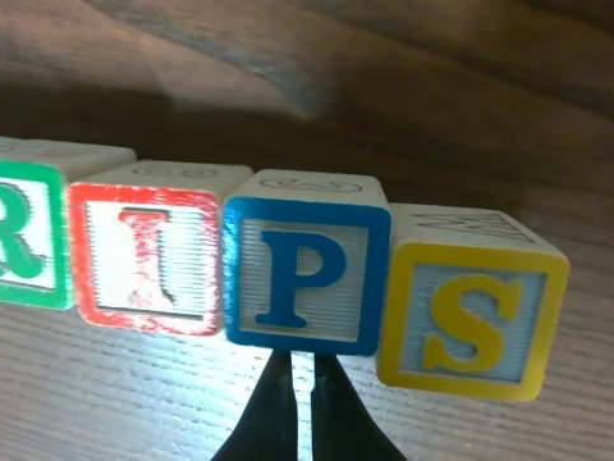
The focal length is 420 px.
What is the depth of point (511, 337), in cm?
7.4
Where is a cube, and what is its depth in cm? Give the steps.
Position in the image: (479, 274)
Opposite edges: (387, 295), (558, 310)
Size in pixels = sqrt((558 - 387)^2 + (310 - 295)^2) = 172 px
Actual size: about 3.0 cm
Distance = focal length * actual size / size in pixels = 420 * 3.0 / 172 = 7.3 cm
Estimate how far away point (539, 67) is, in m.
0.088
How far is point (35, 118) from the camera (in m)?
0.105
